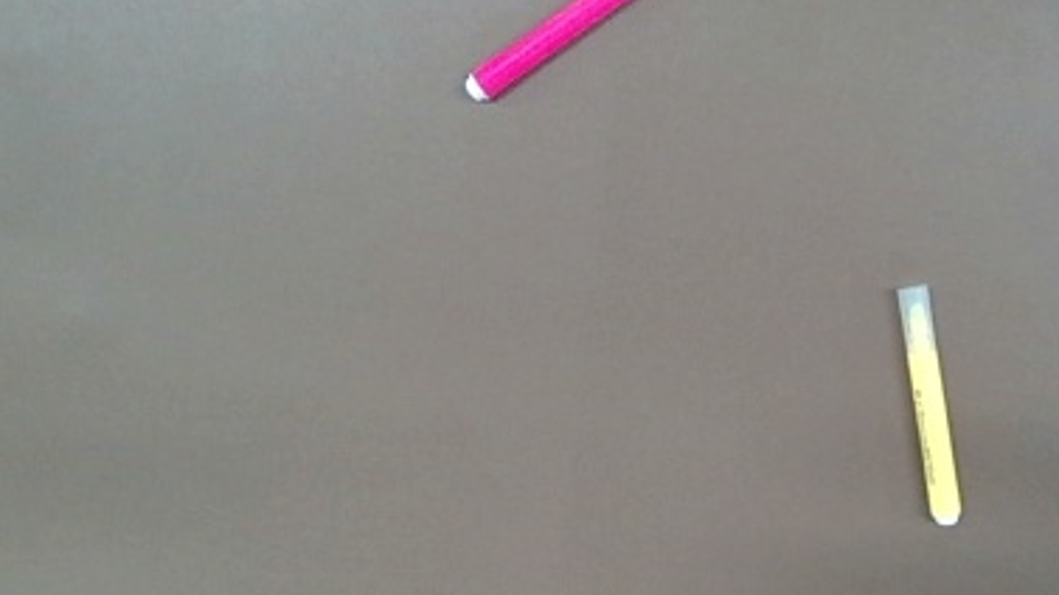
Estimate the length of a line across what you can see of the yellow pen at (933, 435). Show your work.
True size ≈ 13.5 cm
Opposite edges: (911, 288), (947, 527)
Size in pixels = √((947 - 911)² + (527 - 288)²) = 242 px
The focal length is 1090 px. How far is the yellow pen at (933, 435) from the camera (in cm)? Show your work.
Depth = focal length · true size / size in pixels = 1090 · 13.5 / 242 = 60.8 cm
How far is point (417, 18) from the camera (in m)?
0.558
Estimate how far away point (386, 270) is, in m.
0.583
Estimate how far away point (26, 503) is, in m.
0.612
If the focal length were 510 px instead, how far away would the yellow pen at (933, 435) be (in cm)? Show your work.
Depth = focal length · true size / size in pixels = 510 · 13.5 / 242 = 28.5 cm
